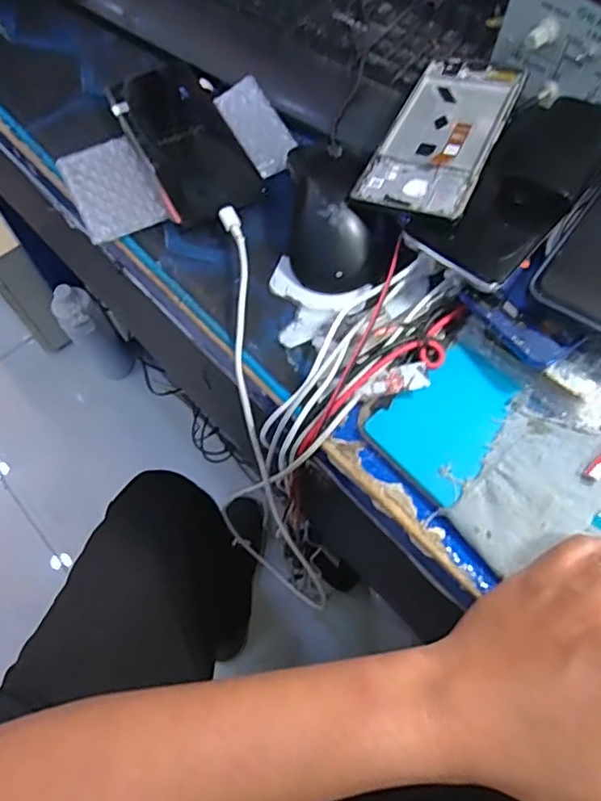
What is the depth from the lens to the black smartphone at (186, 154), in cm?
44.8
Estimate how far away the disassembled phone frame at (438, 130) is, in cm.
39.8
